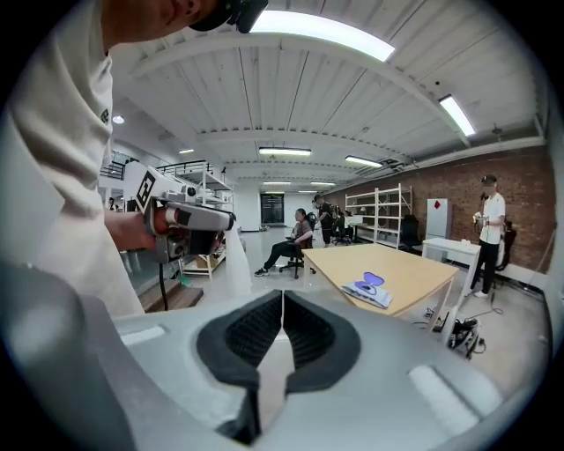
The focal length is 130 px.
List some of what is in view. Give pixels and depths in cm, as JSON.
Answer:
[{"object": "pack", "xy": [370, 290], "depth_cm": 50.4}]

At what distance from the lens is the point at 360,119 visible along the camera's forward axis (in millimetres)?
1924

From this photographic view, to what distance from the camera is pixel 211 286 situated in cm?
188.0

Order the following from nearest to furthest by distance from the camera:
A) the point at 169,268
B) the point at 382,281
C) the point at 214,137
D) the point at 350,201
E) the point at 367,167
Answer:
the point at 382,281 < the point at 169,268 < the point at 214,137 < the point at 367,167 < the point at 350,201

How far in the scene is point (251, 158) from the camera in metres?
4.012

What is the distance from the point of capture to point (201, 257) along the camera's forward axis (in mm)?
2083

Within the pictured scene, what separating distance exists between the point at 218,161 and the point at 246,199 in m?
1.877

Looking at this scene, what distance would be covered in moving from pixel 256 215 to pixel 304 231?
3319 millimetres

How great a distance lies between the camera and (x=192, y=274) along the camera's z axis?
7.113ft

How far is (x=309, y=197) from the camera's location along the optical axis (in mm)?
5769

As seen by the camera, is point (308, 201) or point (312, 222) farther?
point (308, 201)

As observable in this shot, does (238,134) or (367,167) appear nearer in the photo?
(238,134)

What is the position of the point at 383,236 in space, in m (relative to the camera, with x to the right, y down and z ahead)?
(3.819, 0.486, 4.372)

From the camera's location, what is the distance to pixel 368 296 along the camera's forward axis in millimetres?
477

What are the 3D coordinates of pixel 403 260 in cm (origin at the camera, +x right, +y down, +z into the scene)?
(101.6, 31.1, 88.4)

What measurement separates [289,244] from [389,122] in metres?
3.149

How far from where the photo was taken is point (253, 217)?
5314 mm

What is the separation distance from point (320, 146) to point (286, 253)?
9.702ft
